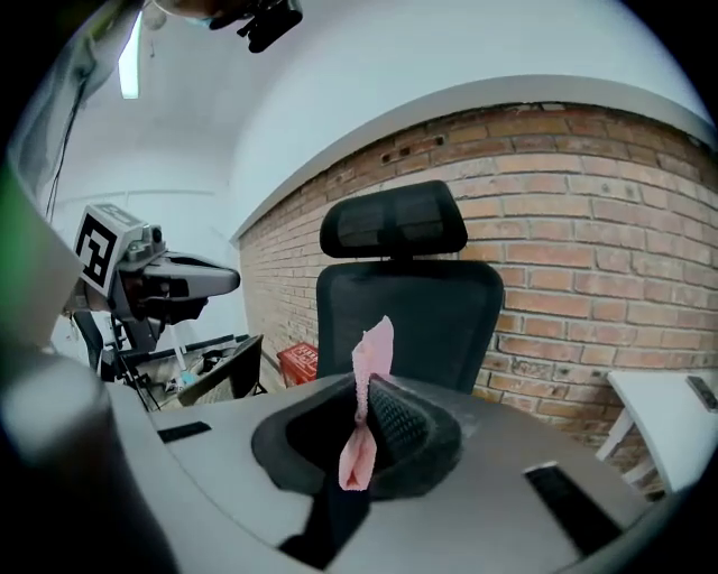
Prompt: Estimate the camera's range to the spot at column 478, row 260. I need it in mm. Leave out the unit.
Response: 417

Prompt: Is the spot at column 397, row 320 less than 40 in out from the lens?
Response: yes

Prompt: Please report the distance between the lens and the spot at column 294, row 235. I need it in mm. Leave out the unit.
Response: 1013

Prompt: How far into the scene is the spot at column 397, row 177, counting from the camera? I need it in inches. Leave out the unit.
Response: 21.3

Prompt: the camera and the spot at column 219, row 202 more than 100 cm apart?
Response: yes

